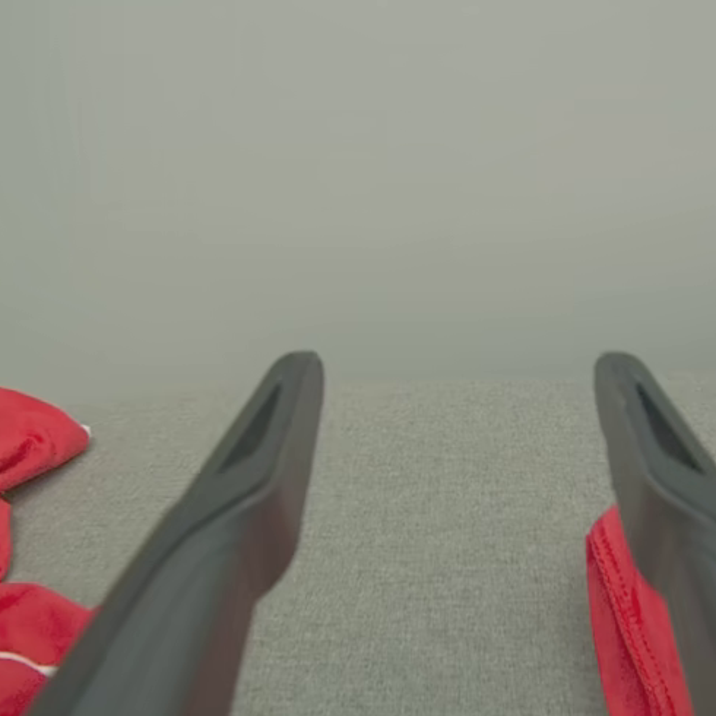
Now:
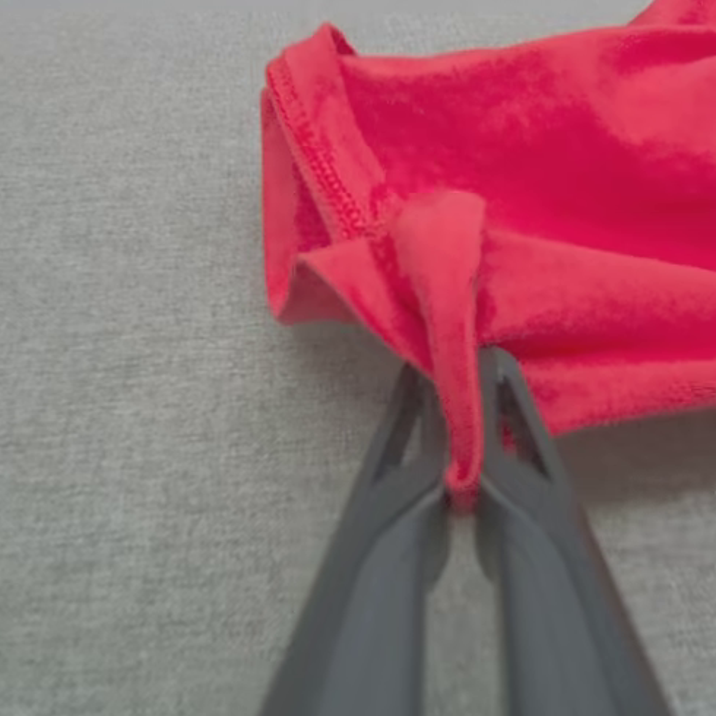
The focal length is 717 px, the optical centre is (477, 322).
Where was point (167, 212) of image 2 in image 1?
[498, 613]
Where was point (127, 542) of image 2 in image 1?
out of view
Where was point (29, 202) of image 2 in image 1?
[400, 596]
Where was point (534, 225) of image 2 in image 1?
out of view
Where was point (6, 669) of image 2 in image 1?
out of view
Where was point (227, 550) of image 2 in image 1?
out of view
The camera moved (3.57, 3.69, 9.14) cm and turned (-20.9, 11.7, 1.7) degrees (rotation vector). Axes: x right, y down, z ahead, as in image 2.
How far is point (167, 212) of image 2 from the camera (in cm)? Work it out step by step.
Same point in image 1: (498, 613)
Lens distortion: small
Without the rotation = (498, 613) rotated by (20.9, -11.7, -1.7) degrees = (357, 339)
Shift in x = 357 - 167 = 190 px
Pixels from centre = 357 - 477 = -120 px
Depth = (focal length * move right - pixels from centre * move ahead) / shift = (717 * 3.57 - (-120) * 9.14) / 190 = (2559.69 - (-1096.8)) / 190 = 3656.49 / 190 = 19.2 cm
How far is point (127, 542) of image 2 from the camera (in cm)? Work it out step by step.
Same point in image 1: out of view, so can't triangulate
Depth by eye ~ 12.8 cm
